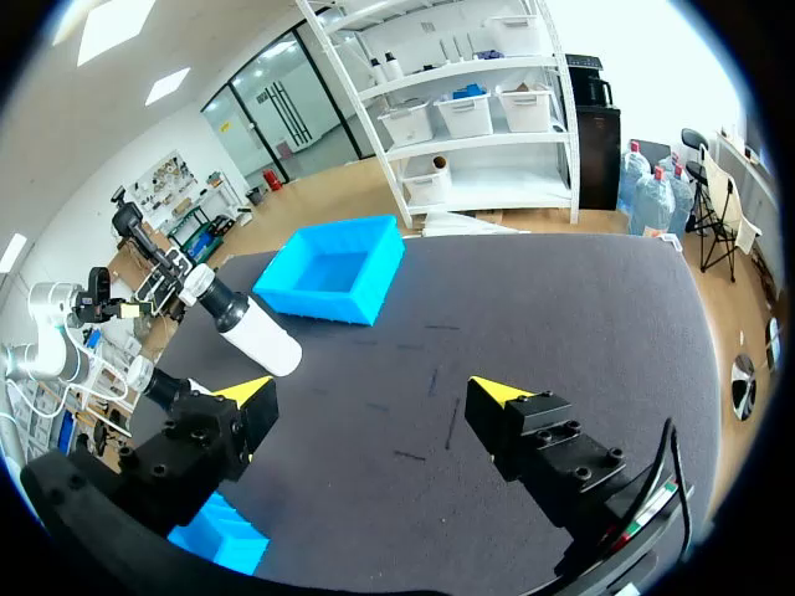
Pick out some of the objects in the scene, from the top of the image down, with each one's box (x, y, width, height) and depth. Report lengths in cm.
white plastic bin: [496, 84, 56, 49]; 89.6 cm
white plastic bin: [435, 92, 58, 46]; 105.9 cm
white plastic bin: [378, 99, 56, 48]; 125.8 cm
white metal shelf: [386, 119, 184, 42]; 123.2 cm
white plastic bin: [402, 156, 50, 50]; 150.4 cm
white metal shelf: [409, 168, 162, 47]; 150.7 cm
blue plastic tray: [253, 216, 152, 109]; 47.7 cm

